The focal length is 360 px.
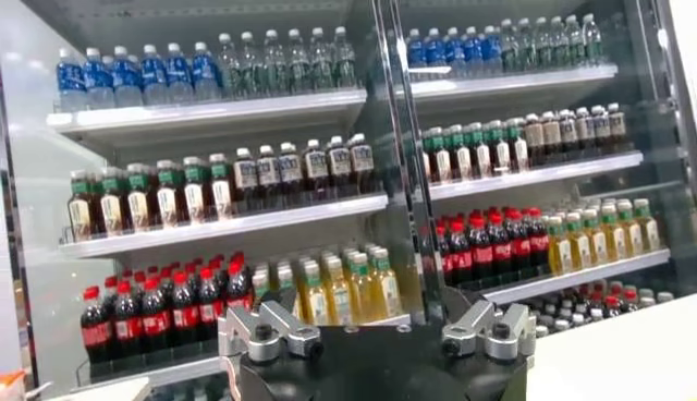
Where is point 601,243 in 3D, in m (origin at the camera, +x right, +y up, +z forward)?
(0.863, -0.127, 1.215)

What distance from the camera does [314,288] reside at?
1.02m

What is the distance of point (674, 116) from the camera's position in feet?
3.88

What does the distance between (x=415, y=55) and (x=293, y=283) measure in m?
0.83

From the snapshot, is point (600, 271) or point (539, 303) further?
point (539, 303)

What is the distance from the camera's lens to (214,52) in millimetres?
1161

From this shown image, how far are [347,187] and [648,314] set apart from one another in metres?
0.75

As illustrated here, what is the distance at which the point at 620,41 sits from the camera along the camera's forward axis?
1321 millimetres

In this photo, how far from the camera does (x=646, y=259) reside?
121.6 cm

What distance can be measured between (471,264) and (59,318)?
1124 mm

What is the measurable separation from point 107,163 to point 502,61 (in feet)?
4.67

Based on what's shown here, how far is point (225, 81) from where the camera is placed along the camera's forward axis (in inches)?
42.84

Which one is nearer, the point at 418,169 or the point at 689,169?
the point at 418,169

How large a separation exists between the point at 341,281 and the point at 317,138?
0.60 metres

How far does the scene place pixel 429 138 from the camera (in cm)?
116.7

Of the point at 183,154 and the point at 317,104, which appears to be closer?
the point at 317,104

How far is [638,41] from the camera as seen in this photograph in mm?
1269

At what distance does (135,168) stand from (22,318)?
1.386 ft

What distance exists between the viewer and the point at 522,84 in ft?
4.10

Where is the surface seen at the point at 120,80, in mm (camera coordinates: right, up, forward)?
(-647, 356, 1008)

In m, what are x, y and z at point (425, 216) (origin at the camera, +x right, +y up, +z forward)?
(0.209, -0.027, 0.983)

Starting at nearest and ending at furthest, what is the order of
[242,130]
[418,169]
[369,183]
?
1. [418,169]
2. [369,183]
3. [242,130]

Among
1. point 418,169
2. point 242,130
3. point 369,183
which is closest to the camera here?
point 418,169
